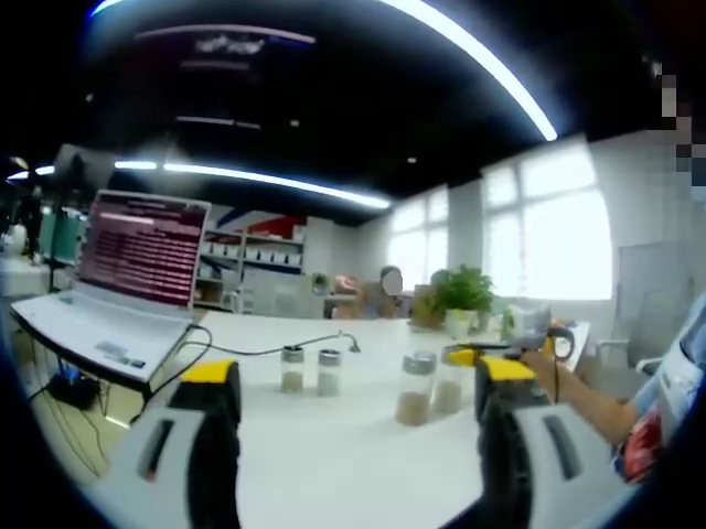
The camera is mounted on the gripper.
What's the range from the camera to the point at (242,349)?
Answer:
57.8 centimeters
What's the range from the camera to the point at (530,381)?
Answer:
6.6 centimeters
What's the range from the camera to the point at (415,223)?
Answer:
411.5 centimeters
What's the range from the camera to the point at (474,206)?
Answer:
288.6 centimeters
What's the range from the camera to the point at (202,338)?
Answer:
57.4 centimeters
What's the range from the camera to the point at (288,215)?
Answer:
549.2 centimeters
